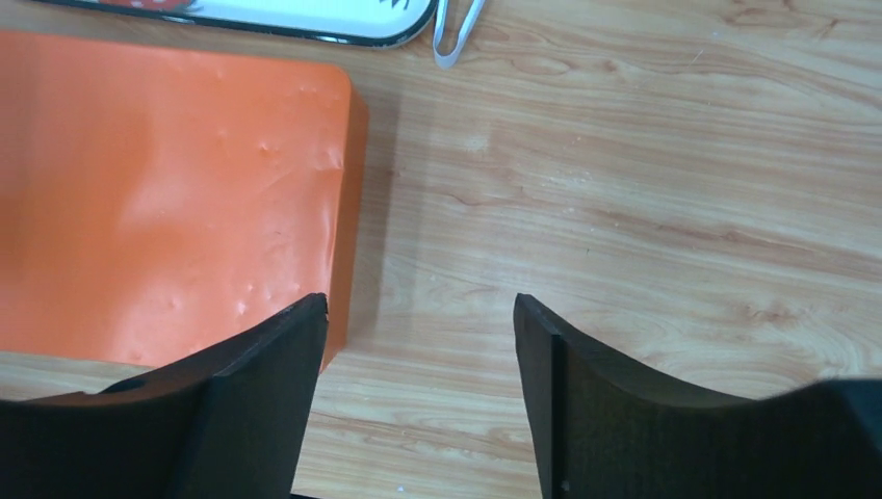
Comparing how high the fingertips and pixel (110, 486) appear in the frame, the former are higher.
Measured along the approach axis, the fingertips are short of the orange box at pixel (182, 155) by 13.8 cm.
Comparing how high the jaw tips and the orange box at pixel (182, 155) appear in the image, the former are lower.
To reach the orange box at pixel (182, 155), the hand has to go left.
